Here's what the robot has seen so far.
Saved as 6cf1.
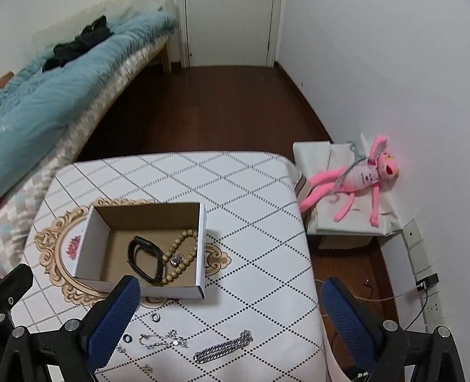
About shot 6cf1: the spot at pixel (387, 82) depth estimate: 621mm
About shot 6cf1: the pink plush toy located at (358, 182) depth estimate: 717mm
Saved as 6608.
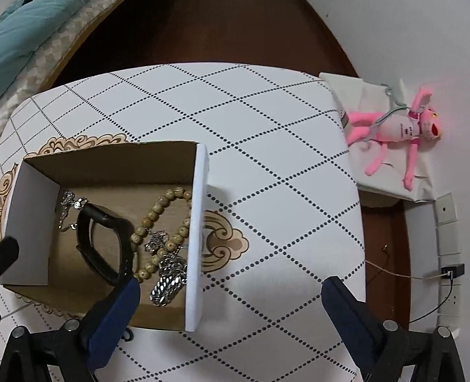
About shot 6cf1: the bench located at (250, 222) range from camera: 373mm
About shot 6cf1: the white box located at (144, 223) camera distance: 338mm
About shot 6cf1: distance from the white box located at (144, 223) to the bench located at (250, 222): 178mm
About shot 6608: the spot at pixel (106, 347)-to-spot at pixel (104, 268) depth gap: 106mm
